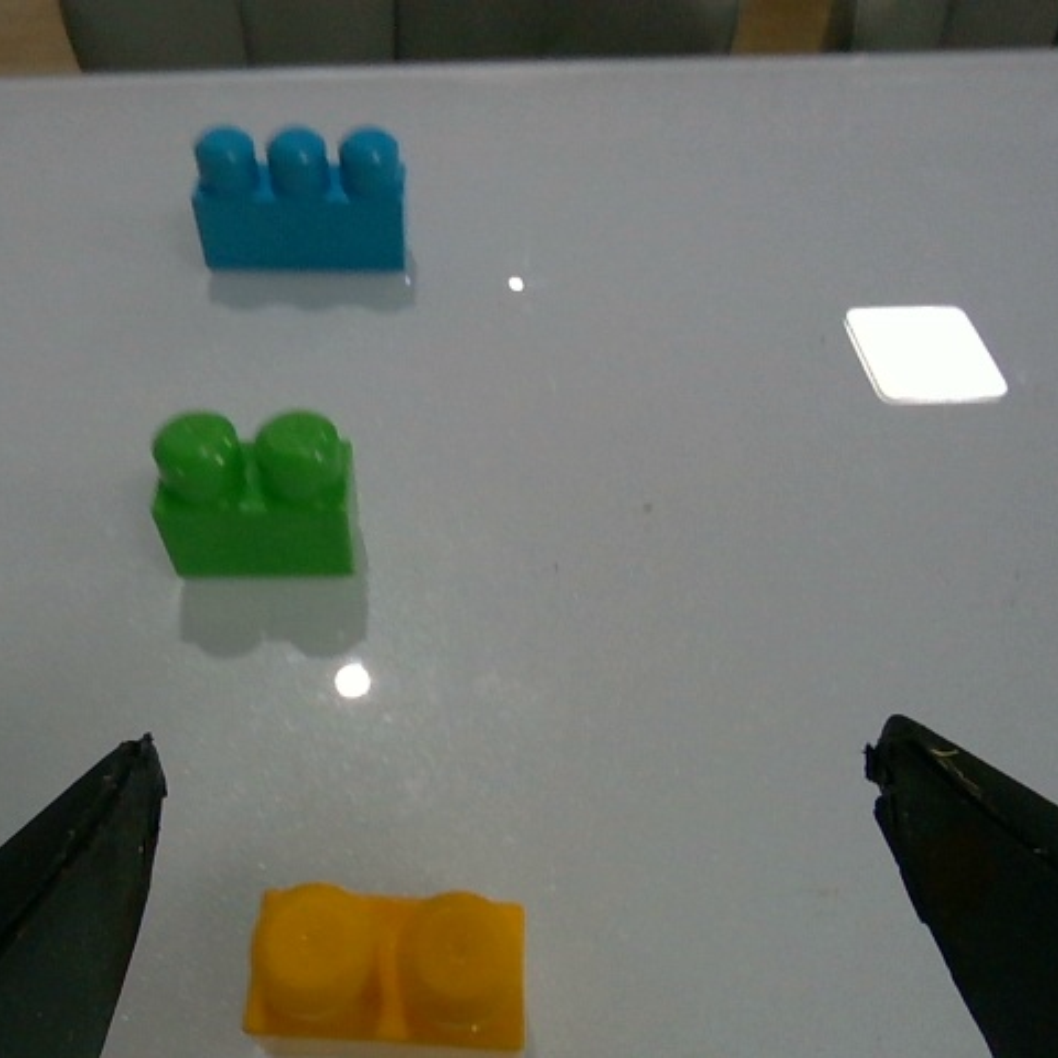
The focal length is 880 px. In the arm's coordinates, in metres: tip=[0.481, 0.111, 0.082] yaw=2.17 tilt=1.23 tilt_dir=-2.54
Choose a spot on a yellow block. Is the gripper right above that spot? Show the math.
Yellow block: pixel (389, 966)
Going straight down, the gripper lands at: (442, 972)
Offset right in the image ≈ -0.011 m
Offset up in the image ≈ 0.004 m
Image right, in the arm's axes = (cos(yaw), sin(yaw)) = (cos(2.17), sin(2.17)) = (-0.564, 0.826)
Image up, in the arm's axes = (-sin(yaw), cos(yaw)) = (-0.826, -0.564)
Move = offset right × image right + offset up × image up = -0.011 × (-0.564, 0.826) + 0.004 × (-0.826, -0.564) = (0.003, -0.011) m
Target = tip + move = (0.481, 0.111) + (0.003, -0.011) = (0.484, 0.100) m
Length of the move = √(0.003² + (-0.011)²) = 0.011 m
Lined up (within 0.02 m)? 0.011 < 0.02, so yes
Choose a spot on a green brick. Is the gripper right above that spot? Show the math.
Green brick: pixel (254, 499)
Going straight down, the gripper lands at: (442, 972)
Offset right in the image ≈ -0.058 m
Offset up in the image ≈ 0.145 m
Image right, in the arm's axes = (cos(yaw), sin(yaw)) = (cos(2.17), sin(2.17)) = (-0.564, 0.826)
Image up, in the arm's axes = (-sin(yaw), cos(yaw)) = (-0.826, -0.564)
Move = offset right × image right + offset up × image up = -0.058 × (-0.564, 0.826) + 0.145 × (-0.826, -0.564) = (-0.087, -0.130) m
Target = tip + move = (0.481, 0.111) + (-0.087, -0.130) = (0.394, -0.019) m
Length of the move = √((-0.087)² + (-0.130)²) = 0.156 m
Lined up (within 0.02 m)? 0.156 ≥ 0.02, so no
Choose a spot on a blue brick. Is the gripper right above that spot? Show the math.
Blue brick: pixel (298, 199)
Going straight down, the gripper lands at: (442, 972)
Offset right in the image ≈ -0.060 m
Offset up in the image ≈ 0.321 m
Image right, in the arm's axes = (cos(yaw), sin(yaw)) = (cos(2.17), sin(2.17)) = (-0.564, 0.826)
Image up, in the arm's axes = (-sin(yaw), cos(yaw)) = (-0.826, -0.564)
Move = offset right × image right + offset up × image up = -0.060 × (-0.564, 0.826) + 0.321 × (-0.826, -0.564) = (-0.231, -0.231) m
Target = tip + move = (0.481, 0.111) + (-0.231, -0.231) = (0.250, -0.120) m
Length of the move = √((-0.231)² + (-0.231)²) = 0.327 m
Lined up (within 0.02 m)? 0.327 ≥ 0.02, so no
